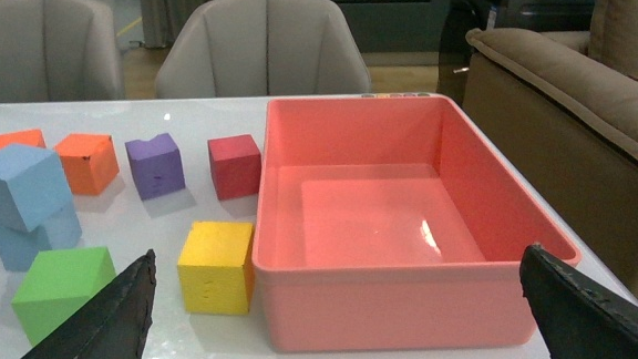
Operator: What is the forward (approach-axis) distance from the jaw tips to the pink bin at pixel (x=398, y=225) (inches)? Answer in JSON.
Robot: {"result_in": 14}
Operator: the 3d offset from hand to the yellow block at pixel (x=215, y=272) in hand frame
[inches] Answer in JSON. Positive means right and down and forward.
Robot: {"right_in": -3, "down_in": 8, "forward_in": 8}
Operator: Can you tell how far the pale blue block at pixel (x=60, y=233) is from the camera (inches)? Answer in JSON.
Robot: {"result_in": 18}
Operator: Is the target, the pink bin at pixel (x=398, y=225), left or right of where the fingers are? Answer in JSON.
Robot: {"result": "right"}
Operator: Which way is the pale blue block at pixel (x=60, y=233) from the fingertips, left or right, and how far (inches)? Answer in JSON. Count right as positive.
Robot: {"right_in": -10}
